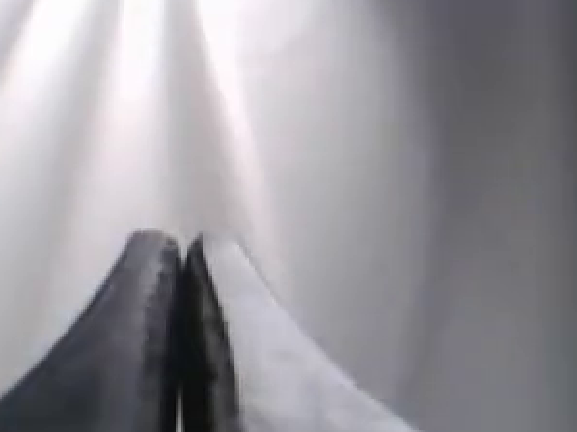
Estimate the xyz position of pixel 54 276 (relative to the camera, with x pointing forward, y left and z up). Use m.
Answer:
(0.454, 0.111, -0.030)

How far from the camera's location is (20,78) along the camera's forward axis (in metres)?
0.494

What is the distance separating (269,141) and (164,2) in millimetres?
102

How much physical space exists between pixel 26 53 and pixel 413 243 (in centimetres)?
23.0

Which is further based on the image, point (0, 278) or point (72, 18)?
point (72, 18)

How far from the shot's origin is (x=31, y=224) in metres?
0.463

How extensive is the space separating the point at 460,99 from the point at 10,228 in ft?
0.853

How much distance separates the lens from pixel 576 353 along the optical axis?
1.657ft

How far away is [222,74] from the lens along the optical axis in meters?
0.516

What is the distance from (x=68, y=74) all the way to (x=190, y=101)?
6.8 centimetres

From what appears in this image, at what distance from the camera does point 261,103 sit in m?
0.520

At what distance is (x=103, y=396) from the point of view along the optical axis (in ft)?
0.254

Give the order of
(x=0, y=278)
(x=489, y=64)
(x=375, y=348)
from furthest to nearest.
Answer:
1. (x=489, y=64)
2. (x=375, y=348)
3. (x=0, y=278)

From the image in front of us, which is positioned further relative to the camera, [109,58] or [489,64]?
[489,64]

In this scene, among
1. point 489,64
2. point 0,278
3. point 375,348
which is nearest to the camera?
point 0,278

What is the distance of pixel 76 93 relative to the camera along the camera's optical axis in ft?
1.633

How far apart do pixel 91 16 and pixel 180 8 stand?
0.167 feet

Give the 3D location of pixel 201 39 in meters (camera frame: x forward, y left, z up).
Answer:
(0.518, 0.047, 0.097)

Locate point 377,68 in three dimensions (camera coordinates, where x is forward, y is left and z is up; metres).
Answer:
(0.543, -0.051, 0.084)

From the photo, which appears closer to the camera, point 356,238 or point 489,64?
point 356,238

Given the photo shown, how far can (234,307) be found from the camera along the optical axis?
0.096 m

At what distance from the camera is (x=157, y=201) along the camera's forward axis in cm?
48.6

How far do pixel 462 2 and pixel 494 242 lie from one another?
14.7 centimetres
